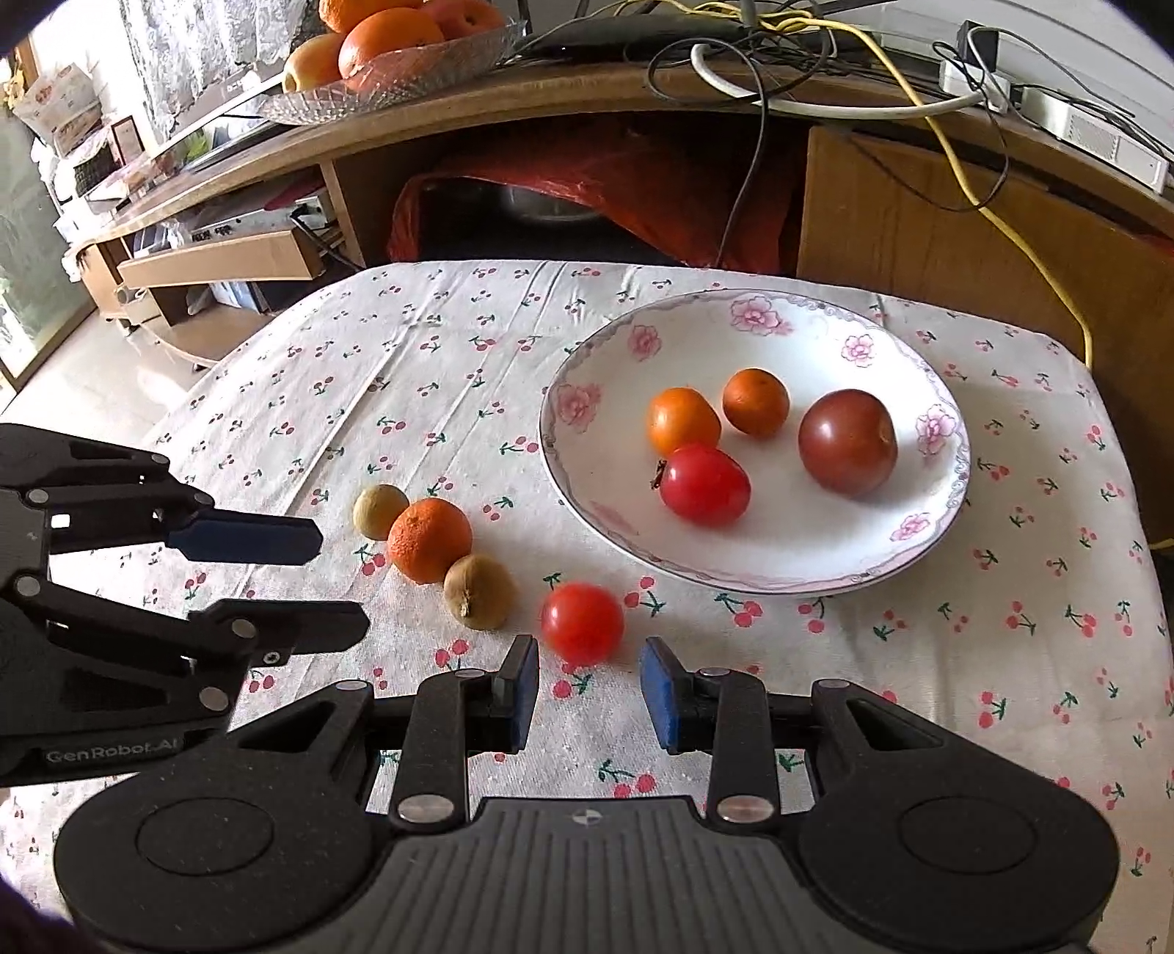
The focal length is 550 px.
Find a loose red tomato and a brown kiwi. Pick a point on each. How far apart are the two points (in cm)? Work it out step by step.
Loose red tomato: pixel (584, 622), depth: about 17.7 cm
Brown kiwi: pixel (479, 591), depth: about 19.4 cm
Gap in the image plane: about 3.9 cm
Depth gap = 19.4 - 17.7 = 1.7 cm
Distance = sqrt(gap in the image plane^2 + depth gap^2) = sqrt(3.9^2 + 1.7^2) = 4.3 cm
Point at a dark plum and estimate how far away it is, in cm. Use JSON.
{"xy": [848, 441], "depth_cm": 18.6}
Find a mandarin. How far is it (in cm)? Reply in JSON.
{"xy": [430, 540], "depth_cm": 20.2}
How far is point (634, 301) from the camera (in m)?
0.316
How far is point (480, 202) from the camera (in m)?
0.447
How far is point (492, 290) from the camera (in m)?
0.348
